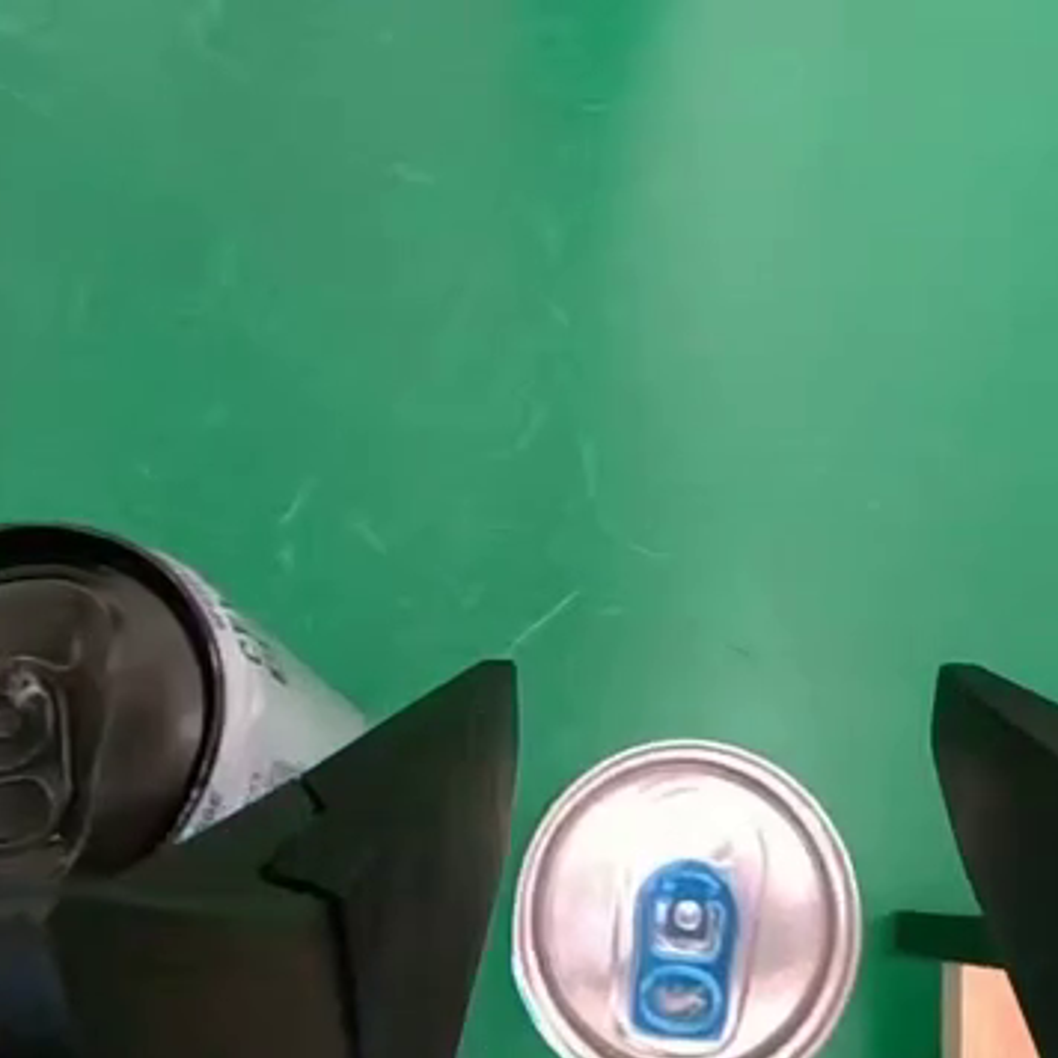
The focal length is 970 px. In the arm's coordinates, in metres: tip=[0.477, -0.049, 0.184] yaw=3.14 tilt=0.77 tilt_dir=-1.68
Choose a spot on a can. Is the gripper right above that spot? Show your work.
Can: pixel (685, 919)
Going straight down, the gripper lands at: (685, 768)
Error right in the picture ≈ 0.001 m
Error up in the picture ≈ -0.022 m
Picture right, in the arm's axes = (cos(yaw), sin(yaw)) = (cos(3.14), sin(3.14)) = (-1.000, 0.002)
Picture up, in the arm's axes = (-sin(yaw), cos(yaw)) = (-0.002, -1.000)
Move = error right * picture right + error up * picture up = 0.001 * (-1.000, 0.002) + (-0.022) * (-0.002, -1.000) = (-0.001, 0.022) m
Target = tip + move = (0.477, -0.049) + (-0.001, 0.022) = (0.476, -0.027) m
Distance to move = sqrt((-0.001)^2 + 0.022^2) = 0.022 m
Lined up (within 0.02 m)? 0.022 >= 0.02, so no
